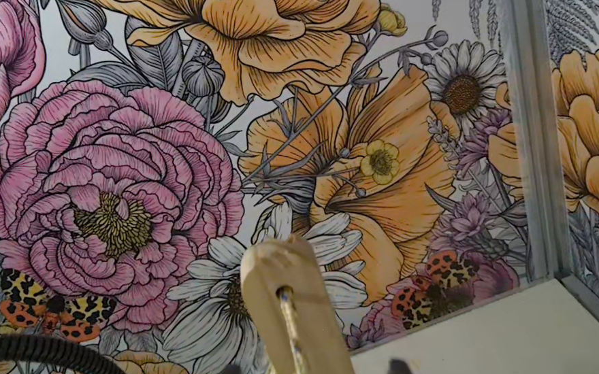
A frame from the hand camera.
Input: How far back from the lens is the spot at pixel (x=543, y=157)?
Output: About 64.1 cm.
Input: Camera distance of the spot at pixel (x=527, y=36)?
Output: I'd say 56.3 cm.
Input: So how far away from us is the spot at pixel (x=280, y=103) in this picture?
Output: About 58.1 cm from the camera.
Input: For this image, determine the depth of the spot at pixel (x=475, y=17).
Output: Looks like 56.4 cm.
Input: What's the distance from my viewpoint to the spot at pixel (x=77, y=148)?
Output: Somewhere near 57.4 cm.
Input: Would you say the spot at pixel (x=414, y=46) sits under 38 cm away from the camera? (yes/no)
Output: no
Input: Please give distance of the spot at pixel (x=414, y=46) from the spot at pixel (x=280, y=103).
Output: roughly 18.7 cm
